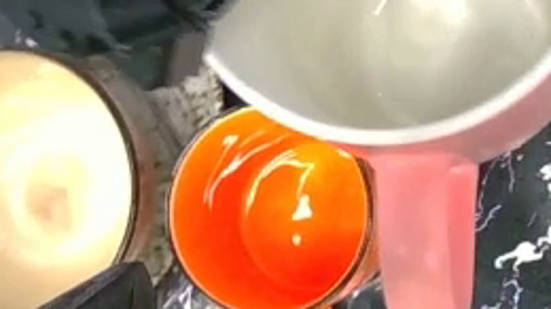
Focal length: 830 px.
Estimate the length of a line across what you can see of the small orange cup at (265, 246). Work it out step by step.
True span ≈ 8.5 cm
Endpoints: (170, 196), (349, 291)
Span in pixels = √((349 − 170)² + (291 − 196)²) = 203 px
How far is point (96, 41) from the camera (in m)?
0.11
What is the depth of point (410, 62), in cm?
22.2
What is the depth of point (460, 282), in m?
0.18
